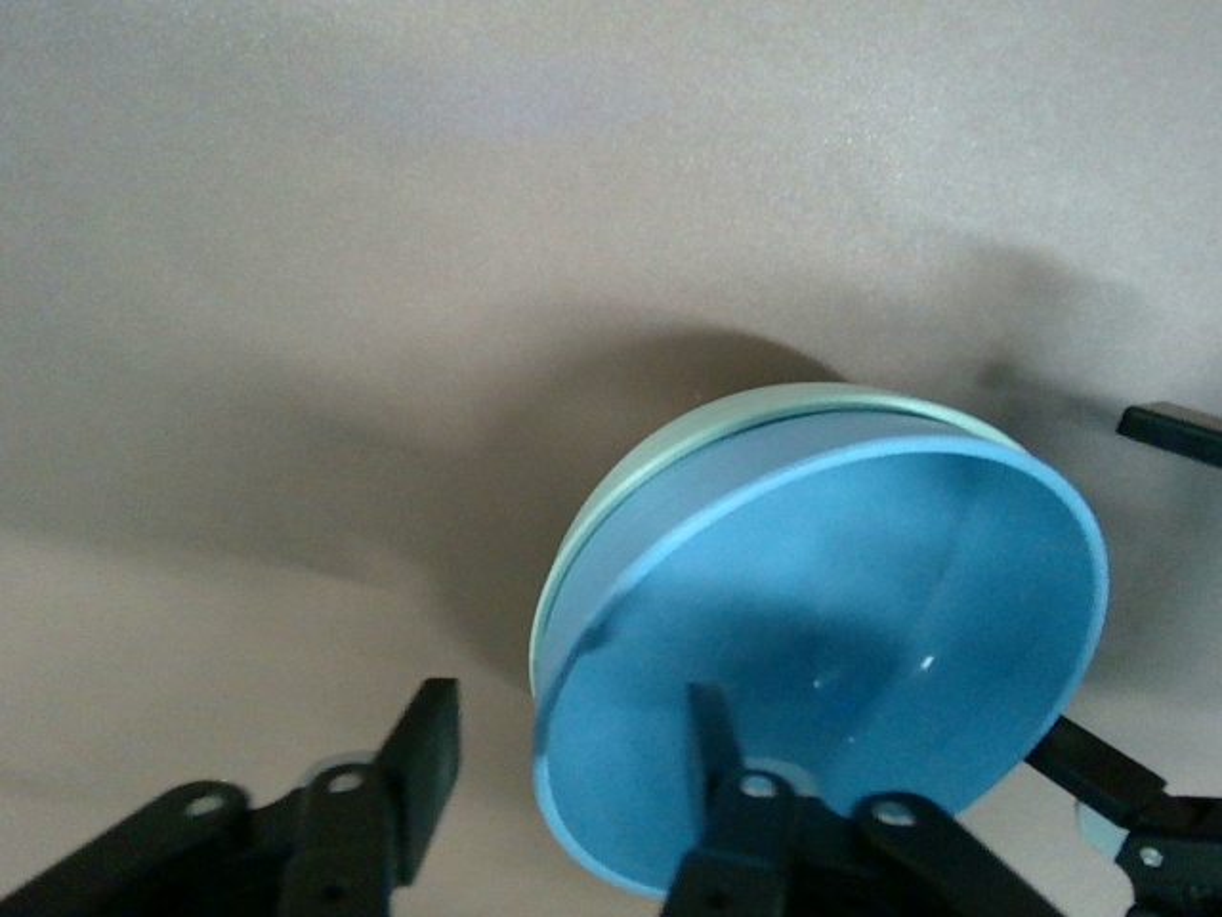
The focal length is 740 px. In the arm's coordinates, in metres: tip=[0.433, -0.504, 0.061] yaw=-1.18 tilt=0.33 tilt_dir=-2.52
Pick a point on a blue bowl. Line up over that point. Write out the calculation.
Blue bowl: pixel (884, 581)
Spot straight below the gripper: (570, 746)
Error right in the picture ≈ 0.086 m
Error up in the picture ≈ 0.012 m
Picture right, in the arm's axes = (cos(yaw), sin(yaw)) = (cos(-1.18), sin(-1.18)) = (0.381, -0.925)
Picture up, in the arm's axes = (-sin(yaw), cos(yaw)) = (0.925, 0.381)
Move = error right × picture right + error up × picture up = 0.086 × (0.381, -0.925) + 0.012 × (0.925, 0.381) = (0.044, -0.075) m
Target = tip + move = (0.433, -0.504) + (0.044, -0.075) = (0.477, -0.579) m
Distance to move = √(0.044² + (-0.075)²) = 0.087 m
Lined up before moving (within 0.02 m)? 0.087 ≥ 0.02, so no
